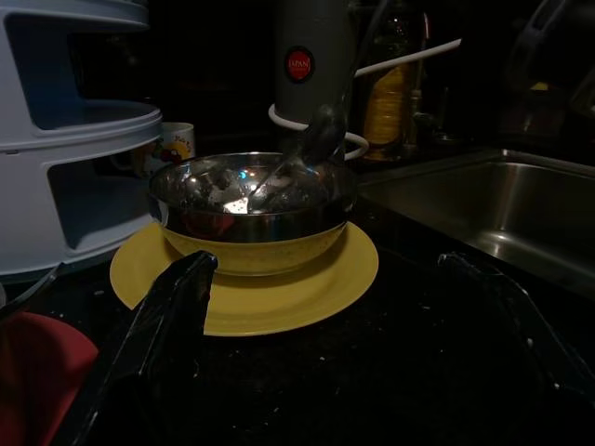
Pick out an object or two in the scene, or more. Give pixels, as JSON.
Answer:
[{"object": "bowl", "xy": [252, 209]}]

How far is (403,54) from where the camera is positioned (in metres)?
0.595

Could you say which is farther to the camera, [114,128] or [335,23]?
[335,23]

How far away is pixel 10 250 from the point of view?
0.944 ft

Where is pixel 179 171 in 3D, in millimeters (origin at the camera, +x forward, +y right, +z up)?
(330, -106, 41)

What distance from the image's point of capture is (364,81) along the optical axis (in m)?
0.626

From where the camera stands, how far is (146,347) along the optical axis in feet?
0.219

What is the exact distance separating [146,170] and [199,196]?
0.182 metres

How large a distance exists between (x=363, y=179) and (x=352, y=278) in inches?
13.38

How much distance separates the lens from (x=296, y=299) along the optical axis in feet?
0.914

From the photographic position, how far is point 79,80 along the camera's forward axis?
0.470 m

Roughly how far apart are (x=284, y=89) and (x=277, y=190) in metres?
0.244

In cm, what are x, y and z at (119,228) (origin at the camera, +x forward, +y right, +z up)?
(35.7, -17.2, -0.9)

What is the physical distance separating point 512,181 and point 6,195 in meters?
0.808

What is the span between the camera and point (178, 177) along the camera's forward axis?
0.323 m

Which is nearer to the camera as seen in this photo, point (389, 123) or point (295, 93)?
point (295, 93)

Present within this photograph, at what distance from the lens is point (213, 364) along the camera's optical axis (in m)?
0.225

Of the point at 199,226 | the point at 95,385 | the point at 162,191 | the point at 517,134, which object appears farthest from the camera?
the point at 517,134
